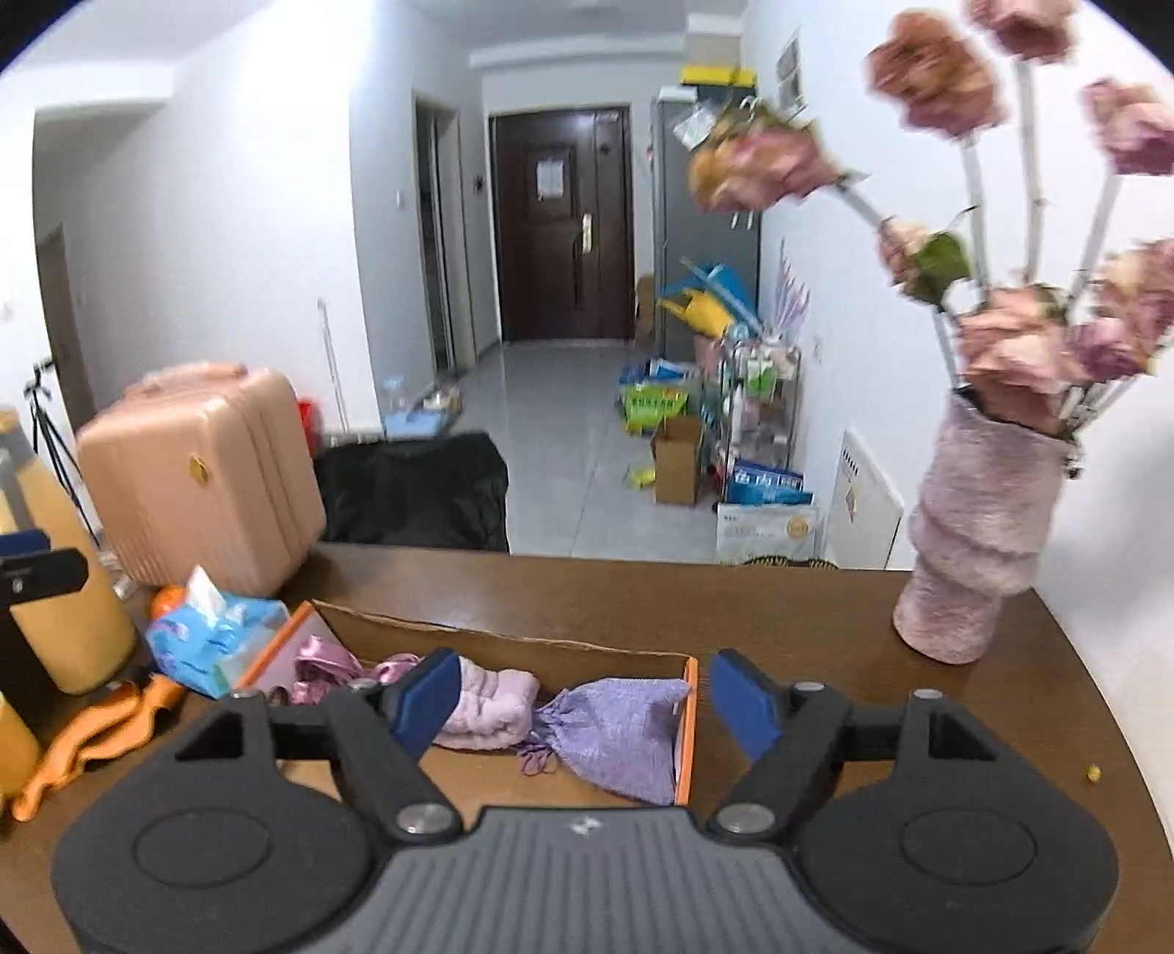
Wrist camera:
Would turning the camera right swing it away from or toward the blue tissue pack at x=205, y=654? away from
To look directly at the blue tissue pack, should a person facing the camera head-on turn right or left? right
